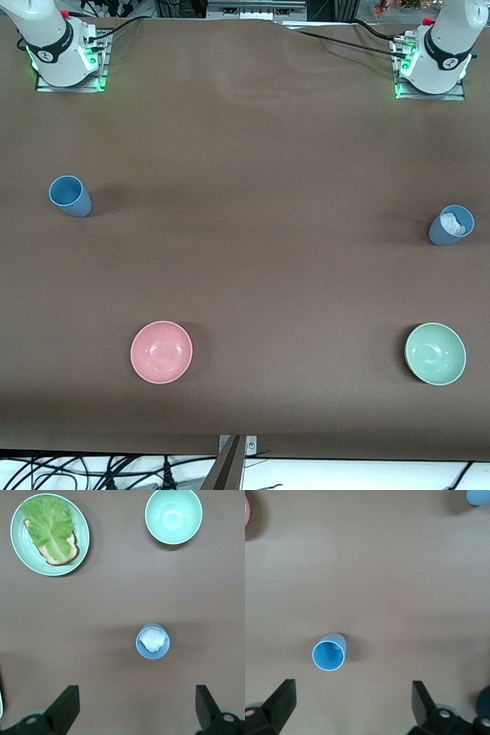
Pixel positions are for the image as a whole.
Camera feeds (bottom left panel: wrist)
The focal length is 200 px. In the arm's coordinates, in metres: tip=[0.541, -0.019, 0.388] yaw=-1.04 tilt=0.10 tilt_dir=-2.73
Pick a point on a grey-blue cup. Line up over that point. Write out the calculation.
Grey-blue cup: at (152, 641)
Going straight down, the gripper lands at: (148, 610)
Offset right in the picture ≈ 0.010 m
Offset up in the picture ≈ -0.071 m
Picture right, in the arm's axes = (cos(yaw), sin(yaw)) = (cos(-1.04), sin(-1.04)) = (0.506, -0.862)
Picture up, in the arm's axes = (-sin(yaw), cos(yaw)) = (0.862, 0.506)
Move = offset right · picture right + offset up · picture up = 0.010 · (0.506, -0.862) + (-0.071) · (0.862, 0.506) = (-0.056, -0.045) m
Goal = tip + move = (0.541, -0.019) + (-0.056, -0.045) = (0.485, -0.064) m
Length of the move = √((-0.056)² + (-0.045)²) = 0.072 m
Lined up to begin with (within 0.02 m)? 0.072 ≥ 0.02, so no
